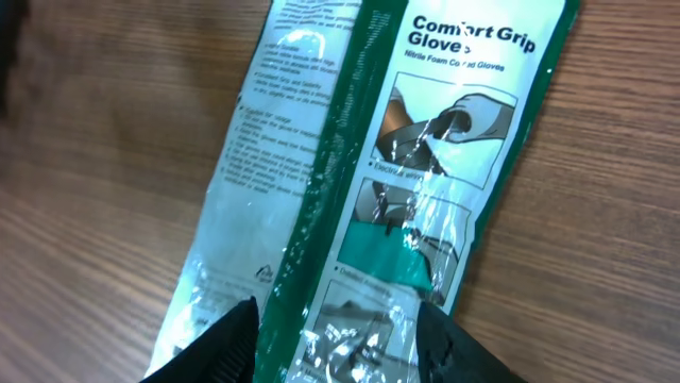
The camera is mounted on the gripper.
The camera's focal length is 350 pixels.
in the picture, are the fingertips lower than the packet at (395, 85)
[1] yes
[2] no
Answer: 1
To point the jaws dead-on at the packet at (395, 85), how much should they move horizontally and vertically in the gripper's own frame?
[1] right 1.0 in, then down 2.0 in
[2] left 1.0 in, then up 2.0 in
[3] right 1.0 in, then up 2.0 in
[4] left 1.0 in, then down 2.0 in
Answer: 3
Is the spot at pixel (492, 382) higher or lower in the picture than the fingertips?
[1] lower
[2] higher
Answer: 1
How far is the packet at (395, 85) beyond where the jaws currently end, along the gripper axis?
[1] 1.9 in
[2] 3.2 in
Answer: 2
